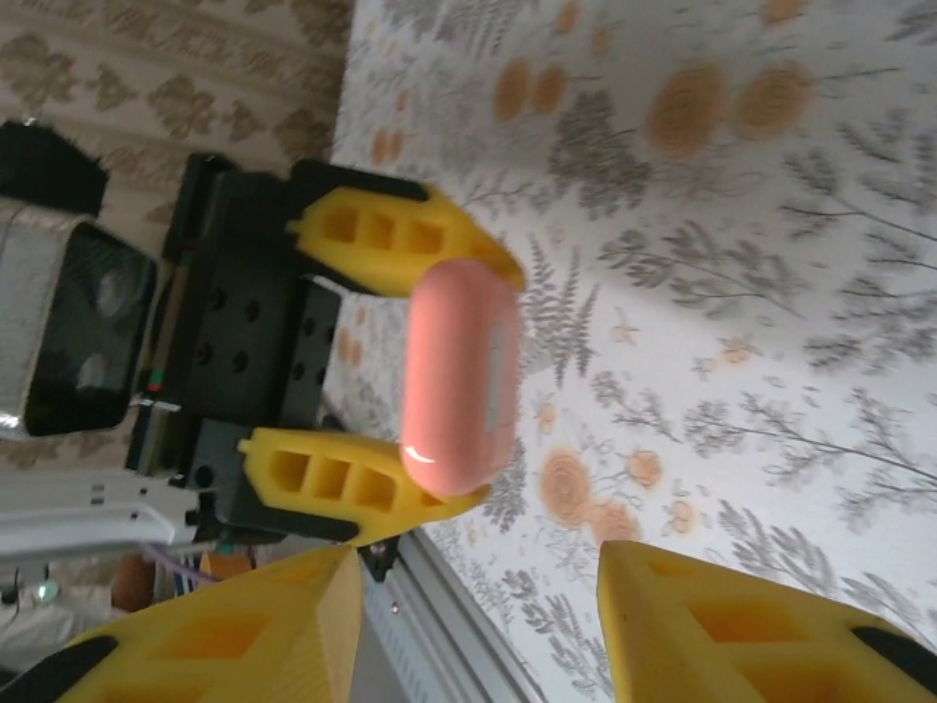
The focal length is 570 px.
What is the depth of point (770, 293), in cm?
21.8
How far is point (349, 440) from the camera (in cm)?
15.5
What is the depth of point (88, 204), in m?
0.120
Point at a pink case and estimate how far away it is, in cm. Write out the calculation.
Position in the image: (463, 336)
Edges: (454, 493), (468, 259)
Size in pixels = √((468 - 454)² + (493 - 259)²) = 234 px
Actual size ≈ 5.5 cm
Depth = focal length × actual size / size in pixels = 570 × 5.5 / 234 = 13.4 cm
